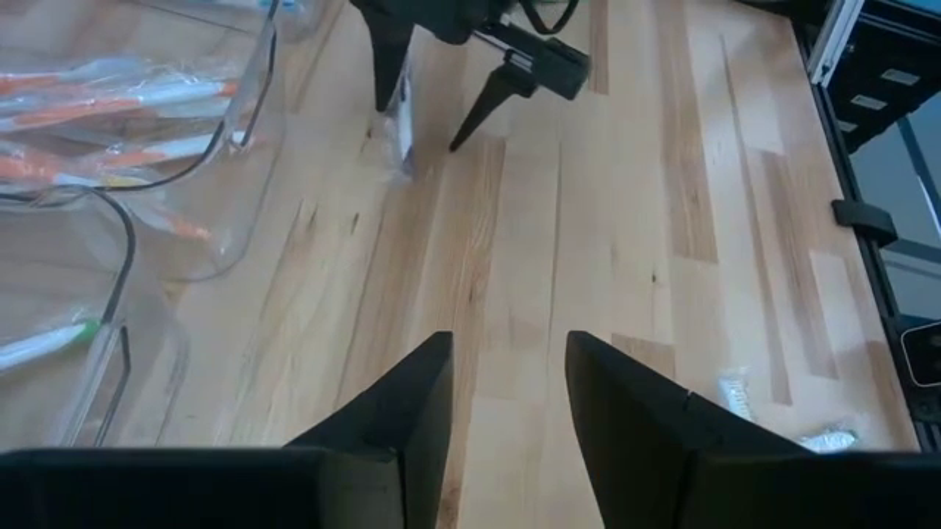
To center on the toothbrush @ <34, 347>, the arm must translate left.
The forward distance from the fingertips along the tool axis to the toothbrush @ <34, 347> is 11 cm.
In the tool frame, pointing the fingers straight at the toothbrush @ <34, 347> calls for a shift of 23 cm left and 6 cm down.
